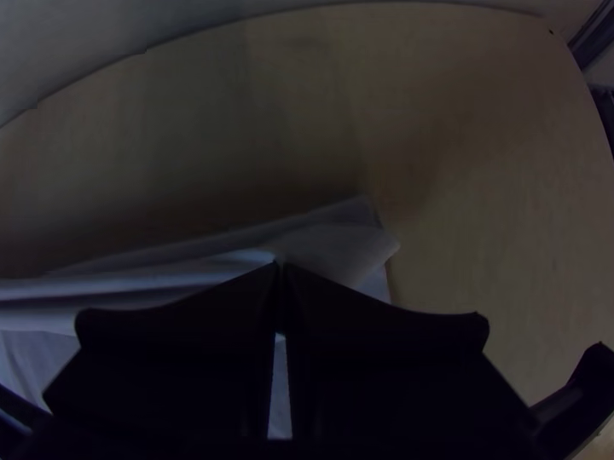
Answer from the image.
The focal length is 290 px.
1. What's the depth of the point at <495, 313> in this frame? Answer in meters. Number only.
0.169
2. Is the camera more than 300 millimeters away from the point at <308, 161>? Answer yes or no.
No
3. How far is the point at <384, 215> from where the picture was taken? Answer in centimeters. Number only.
17.7
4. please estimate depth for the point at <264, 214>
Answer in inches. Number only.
7.1
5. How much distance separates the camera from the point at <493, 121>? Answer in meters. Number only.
0.177
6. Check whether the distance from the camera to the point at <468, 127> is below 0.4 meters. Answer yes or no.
Yes
